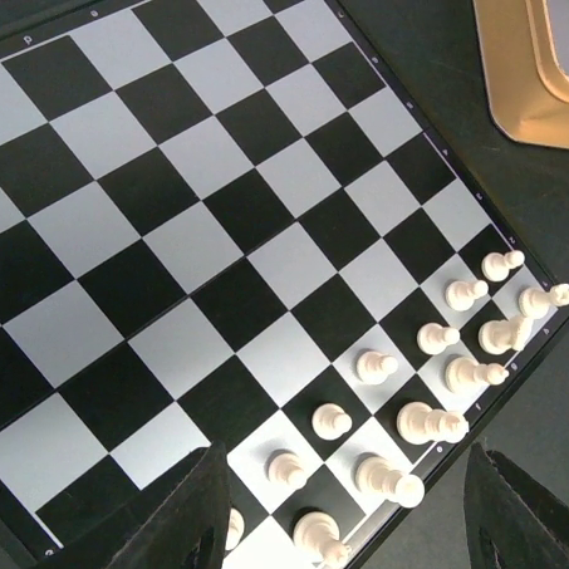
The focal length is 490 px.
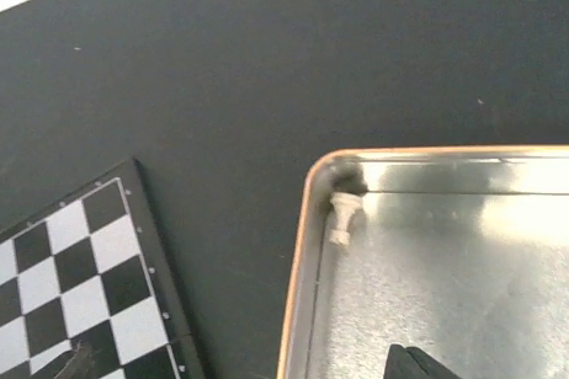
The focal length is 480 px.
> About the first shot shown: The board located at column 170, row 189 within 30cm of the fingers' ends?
yes
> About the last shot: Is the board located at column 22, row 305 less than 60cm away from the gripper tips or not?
yes
